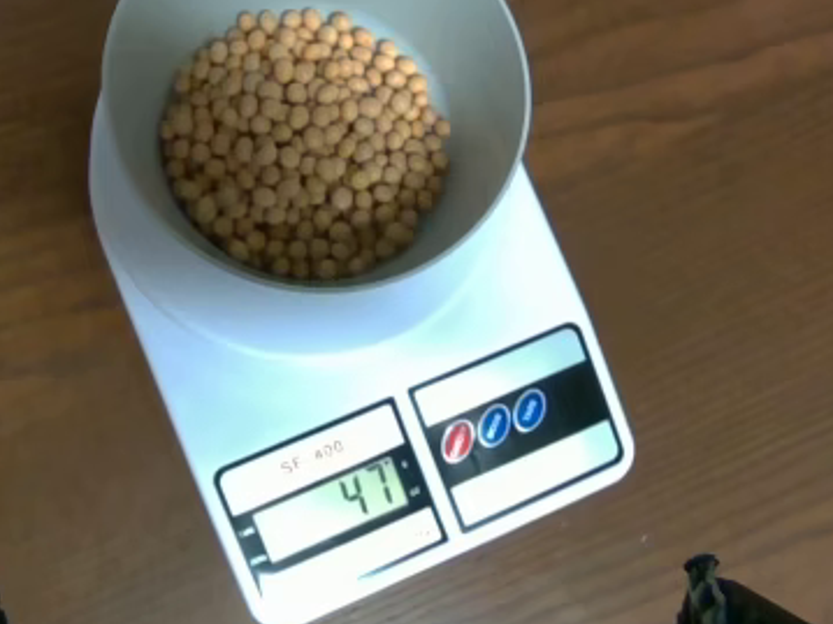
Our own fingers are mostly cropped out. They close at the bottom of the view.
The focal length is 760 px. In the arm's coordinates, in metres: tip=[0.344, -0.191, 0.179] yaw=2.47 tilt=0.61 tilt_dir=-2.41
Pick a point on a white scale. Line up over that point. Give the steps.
White scale: at (397, 418)
Where the gripper would land: (284, 522)
Error right in the picture ~ 0.039 m
Error up in the picture ~ 0.036 m
Picture right, in the arm's axes = (cos(yaw), sin(yaw)) = (cos(2.47), sin(2.47)) = (-0.783, 0.622)
Picture up, in the arm's axes = (-sin(yaw), cos(yaw)) = (-0.622, -0.783)
Move = error right * picture right + error up * picture up = 0.039 * (-0.783, 0.622) + 0.036 * (-0.622, -0.783) = (-0.053, -0.004) m
Target = tip + move = (0.344, -0.191) + (-0.053, -0.004) = (0.291, -0.195) m
Distance to move = sqrt((-0.053)**2 + (-0.004)**2) = 0.053 m
Lined up before the move (within 0.02 m)? 0.053 >= 0.02, so no
